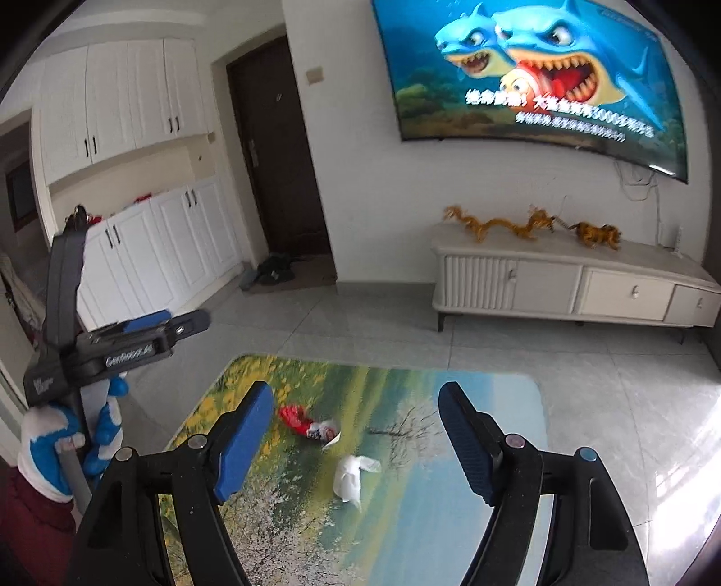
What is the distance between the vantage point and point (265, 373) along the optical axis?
0.493 m

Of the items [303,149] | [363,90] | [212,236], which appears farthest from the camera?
[212,236]

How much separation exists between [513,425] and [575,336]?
1.052 meters

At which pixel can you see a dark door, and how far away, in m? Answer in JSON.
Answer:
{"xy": [275, 149], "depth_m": 1.866}

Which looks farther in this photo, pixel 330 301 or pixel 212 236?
pixel 212 236

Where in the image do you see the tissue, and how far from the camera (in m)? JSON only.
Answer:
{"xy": [349, 480], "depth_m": 0.273}

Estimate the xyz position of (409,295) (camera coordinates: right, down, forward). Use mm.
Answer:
(288, -102, 1471)

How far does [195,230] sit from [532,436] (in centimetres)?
225.4

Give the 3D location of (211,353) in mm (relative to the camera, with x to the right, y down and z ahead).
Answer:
(-808, 222, 1400)

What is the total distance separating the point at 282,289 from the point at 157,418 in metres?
1.182

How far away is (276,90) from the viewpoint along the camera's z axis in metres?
1.563

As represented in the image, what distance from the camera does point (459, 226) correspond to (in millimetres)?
1153

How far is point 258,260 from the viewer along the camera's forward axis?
2.342 meters

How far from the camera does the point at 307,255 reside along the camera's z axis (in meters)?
2.324

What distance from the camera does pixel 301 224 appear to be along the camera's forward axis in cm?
216.9

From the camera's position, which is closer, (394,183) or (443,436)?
(443,436)

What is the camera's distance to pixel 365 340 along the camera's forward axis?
1.257 meters

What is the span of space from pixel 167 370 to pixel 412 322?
1.411 metres

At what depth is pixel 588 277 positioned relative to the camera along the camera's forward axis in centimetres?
80.7

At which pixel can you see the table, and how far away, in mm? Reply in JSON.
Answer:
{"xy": [495, 397], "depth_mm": 354}

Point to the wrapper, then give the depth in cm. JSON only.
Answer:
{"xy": [311, 424], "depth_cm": 34.5}
